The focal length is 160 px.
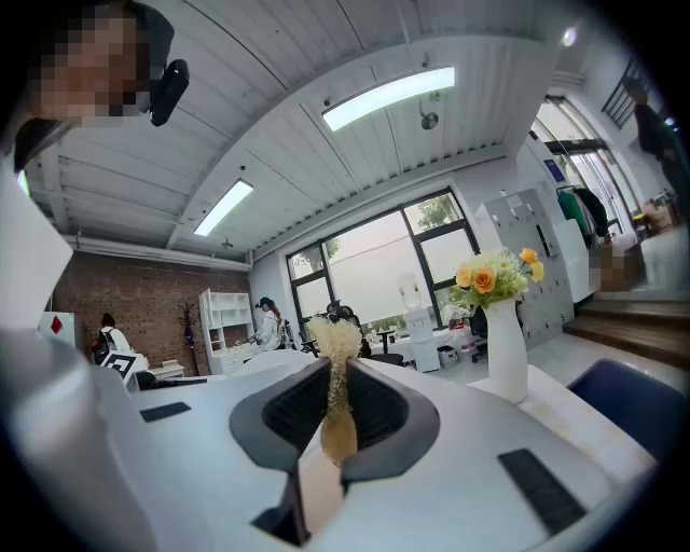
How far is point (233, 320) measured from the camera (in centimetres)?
296.9

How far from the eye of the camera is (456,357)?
164.0cm

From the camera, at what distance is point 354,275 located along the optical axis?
300.4 centimetres

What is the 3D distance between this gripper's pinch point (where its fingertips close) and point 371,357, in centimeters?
188.4

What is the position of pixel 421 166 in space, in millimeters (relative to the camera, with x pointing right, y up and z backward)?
(1301, 1817, -2156)

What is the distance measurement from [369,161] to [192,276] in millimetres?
3656

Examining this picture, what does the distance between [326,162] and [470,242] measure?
2.419 m

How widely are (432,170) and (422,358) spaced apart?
273.8 cm

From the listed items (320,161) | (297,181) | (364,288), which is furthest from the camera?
(364,288)

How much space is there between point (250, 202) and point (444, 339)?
3.335 meters

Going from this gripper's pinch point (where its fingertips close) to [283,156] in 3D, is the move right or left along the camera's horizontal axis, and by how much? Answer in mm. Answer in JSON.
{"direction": "left", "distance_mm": 663}

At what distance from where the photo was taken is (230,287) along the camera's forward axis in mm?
3196

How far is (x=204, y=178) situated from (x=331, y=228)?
2.138m

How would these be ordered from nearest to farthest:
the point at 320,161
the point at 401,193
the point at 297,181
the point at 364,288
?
the point at 320,161 → the point at 297,181 → the point at 401,193 → the point at 364,288

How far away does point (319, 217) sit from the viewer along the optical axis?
9.463 feet

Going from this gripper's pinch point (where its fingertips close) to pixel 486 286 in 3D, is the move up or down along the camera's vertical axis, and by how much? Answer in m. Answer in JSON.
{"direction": "up", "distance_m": 0.041}

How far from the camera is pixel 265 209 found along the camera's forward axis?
2.415m

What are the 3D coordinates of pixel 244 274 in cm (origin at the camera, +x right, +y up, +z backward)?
(-233.4, 11.6, -362.5)

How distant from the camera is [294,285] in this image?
3544 millimetres

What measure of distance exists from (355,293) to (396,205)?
1.756 m

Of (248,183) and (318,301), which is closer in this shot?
(248,183)

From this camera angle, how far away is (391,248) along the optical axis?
8.890ft

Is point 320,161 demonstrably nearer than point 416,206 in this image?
Yes

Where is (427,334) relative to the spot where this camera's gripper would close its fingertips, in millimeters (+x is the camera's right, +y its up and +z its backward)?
(1073, -627, -1686)

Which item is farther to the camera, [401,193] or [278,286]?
[278,286]

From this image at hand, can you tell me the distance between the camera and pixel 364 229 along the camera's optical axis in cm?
295.5

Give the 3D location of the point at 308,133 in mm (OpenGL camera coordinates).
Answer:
(-334, 1560, -1375)
